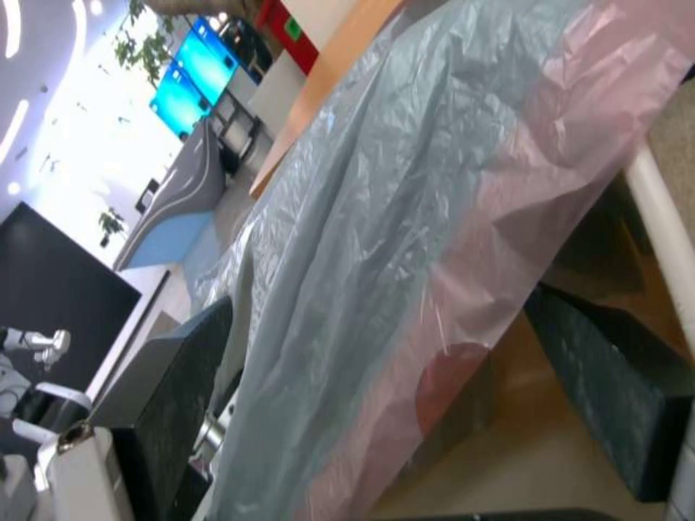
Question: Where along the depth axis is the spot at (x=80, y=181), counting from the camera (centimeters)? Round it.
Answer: It's roughly 535 centimeters from the lens.

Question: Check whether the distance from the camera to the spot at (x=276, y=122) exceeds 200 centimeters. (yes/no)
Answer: no

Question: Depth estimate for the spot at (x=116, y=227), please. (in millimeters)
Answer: Roughly 5626 millimeters from the viewpoint.

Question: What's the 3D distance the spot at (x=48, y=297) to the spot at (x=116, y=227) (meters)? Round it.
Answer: I get 1.17 meters.

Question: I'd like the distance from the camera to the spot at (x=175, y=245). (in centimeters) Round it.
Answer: 575 centimeters, roughly.

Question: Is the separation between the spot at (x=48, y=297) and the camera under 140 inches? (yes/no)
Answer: no

